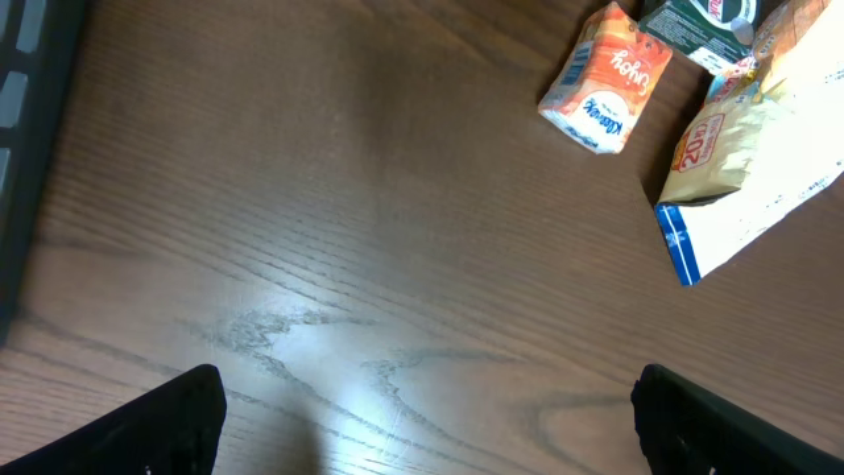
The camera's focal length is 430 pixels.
[INFO] width (the snack bag at (594, 103)): 5.3 centimetres
